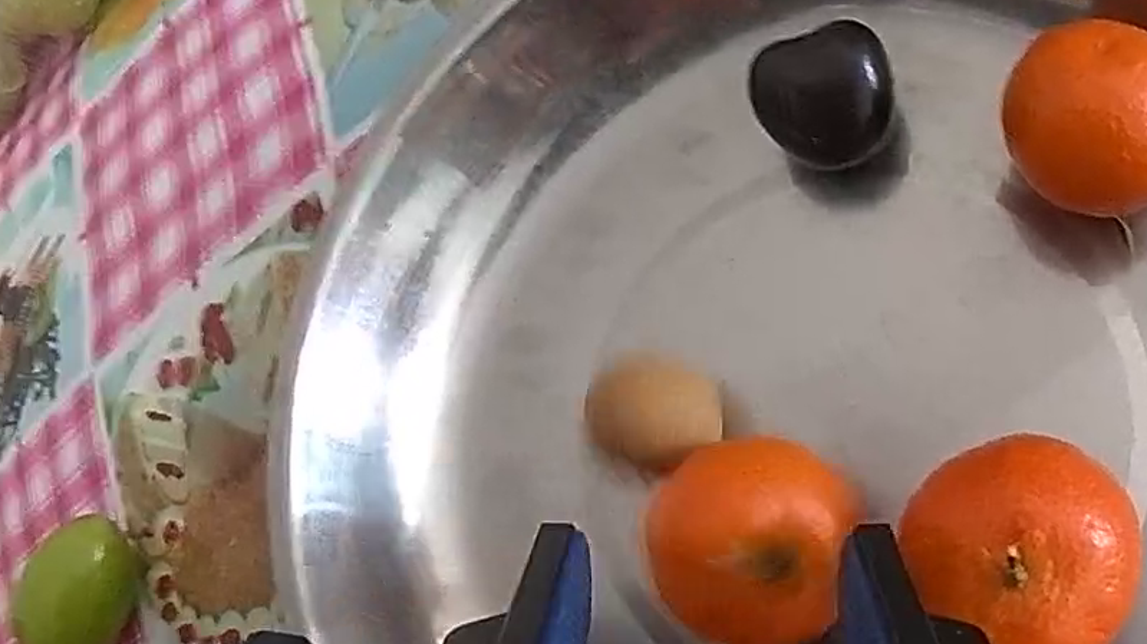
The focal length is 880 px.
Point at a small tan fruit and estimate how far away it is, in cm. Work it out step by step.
Position in the image: (655, 412)
Edges: (594, 445), (709, 375)
Apparent span = √((709 − 594)² + (445 − 375)²) = 135 px
Actual span ≈ 2.8 cm
Distance = focal length × actual span / apparent span = 880 × 2.8 / 135 = 18.3 cm
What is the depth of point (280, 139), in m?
0.24
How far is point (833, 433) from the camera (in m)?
0.17
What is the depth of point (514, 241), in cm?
19.8
